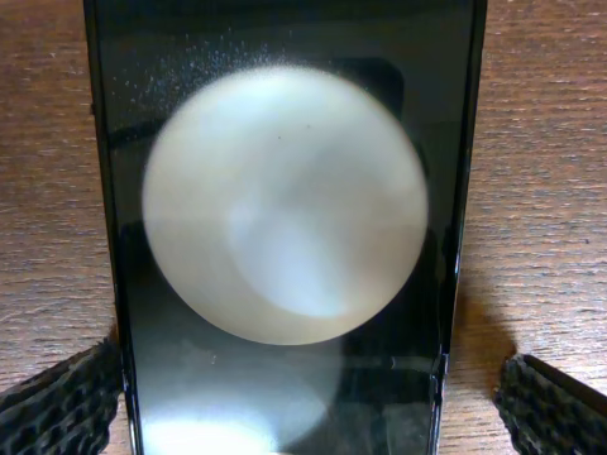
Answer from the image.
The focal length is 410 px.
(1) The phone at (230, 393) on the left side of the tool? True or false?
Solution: true
